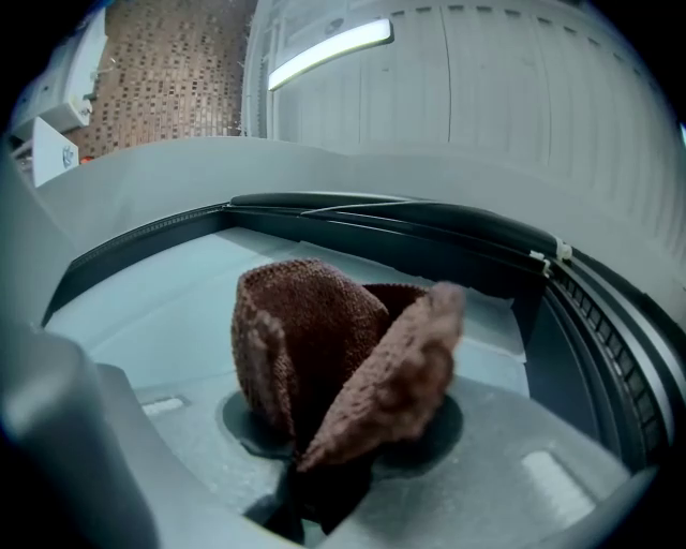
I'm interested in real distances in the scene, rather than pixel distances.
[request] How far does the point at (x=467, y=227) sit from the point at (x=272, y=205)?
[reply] About 40.3 cm apart.
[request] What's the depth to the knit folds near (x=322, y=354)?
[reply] It's about 7.2 cm away.
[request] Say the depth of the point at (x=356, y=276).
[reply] The point at (x=356, y=276) sits about 23.6 cm away.
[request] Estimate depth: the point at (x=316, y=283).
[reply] It's about 7.1 cm away.
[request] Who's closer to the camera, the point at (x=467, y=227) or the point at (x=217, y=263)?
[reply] The point at (x=467, y=227) is in front.
